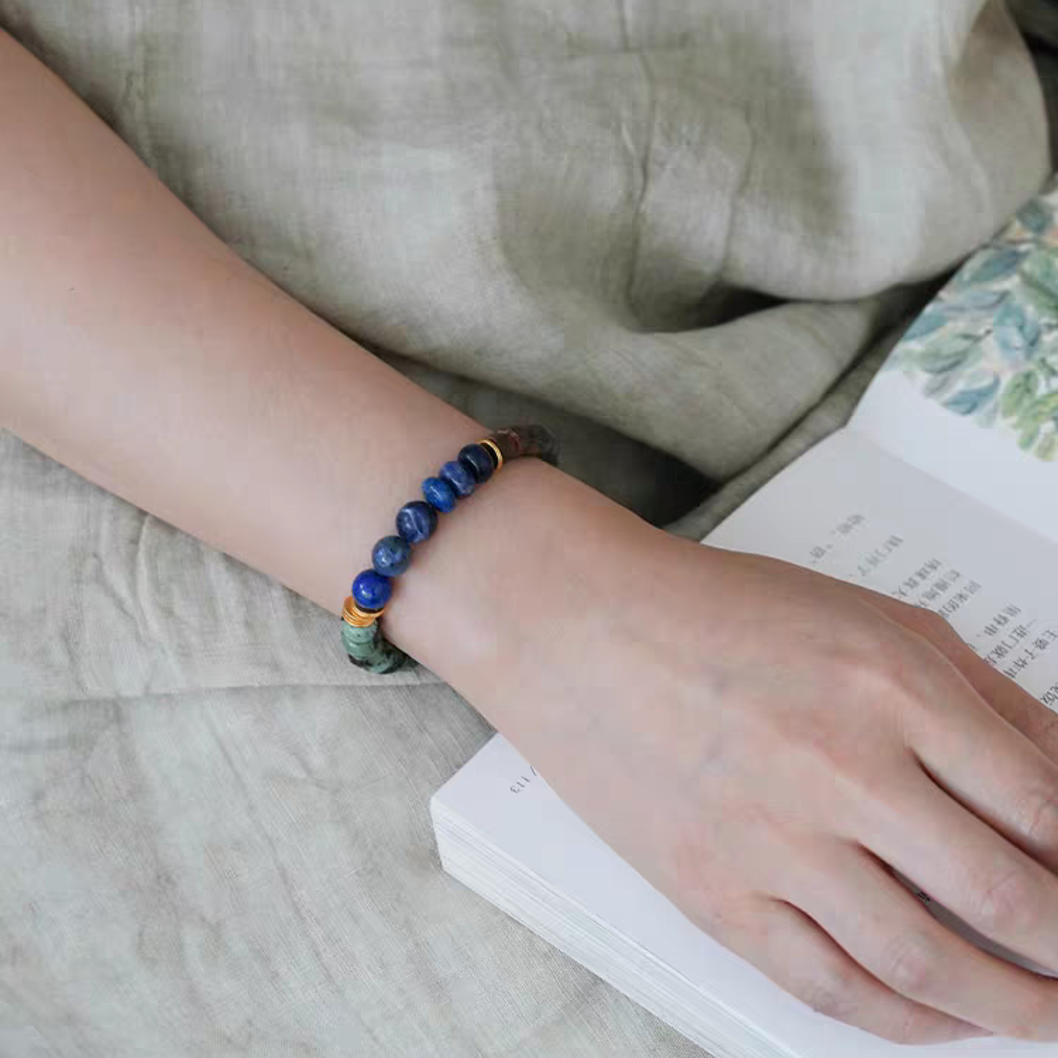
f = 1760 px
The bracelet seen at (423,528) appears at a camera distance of 35.9 cm.
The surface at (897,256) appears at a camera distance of 44.4 cm.
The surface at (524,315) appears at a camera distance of 40.3 cm.
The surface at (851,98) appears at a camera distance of 44.6 cm.
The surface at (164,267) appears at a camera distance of 37.4 cm.
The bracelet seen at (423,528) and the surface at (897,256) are 15.9 cm apart.
